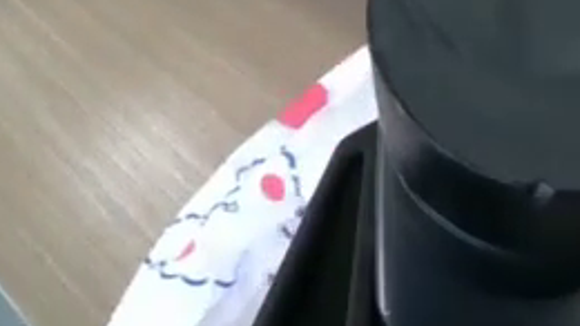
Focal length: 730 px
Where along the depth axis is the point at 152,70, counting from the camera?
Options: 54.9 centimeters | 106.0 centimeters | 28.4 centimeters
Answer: 54.9 centimeters
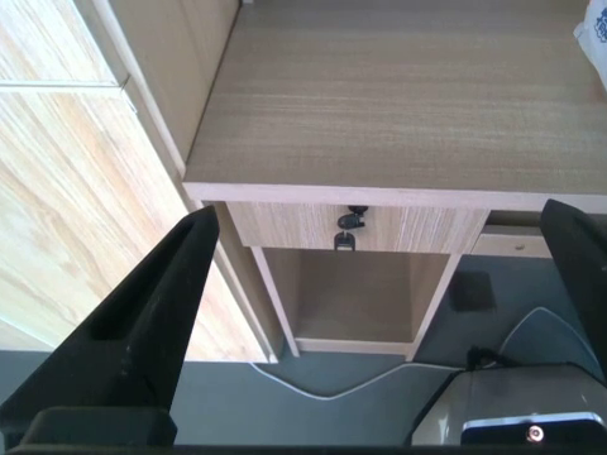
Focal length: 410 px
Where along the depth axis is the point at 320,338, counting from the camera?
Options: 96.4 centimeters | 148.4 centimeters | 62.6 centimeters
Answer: 96.4 centimeters
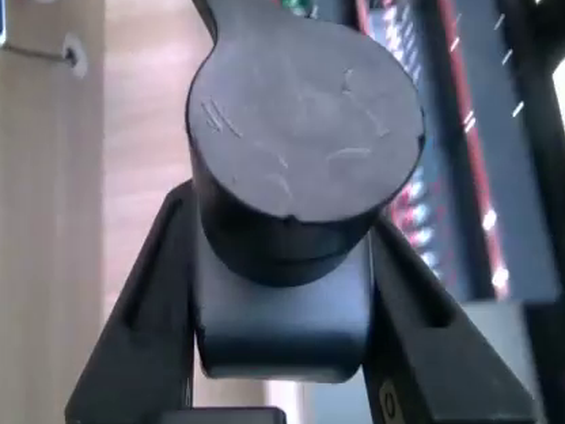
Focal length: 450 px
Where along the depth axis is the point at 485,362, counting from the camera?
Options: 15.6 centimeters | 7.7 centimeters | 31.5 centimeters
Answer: 7.7 centimeters
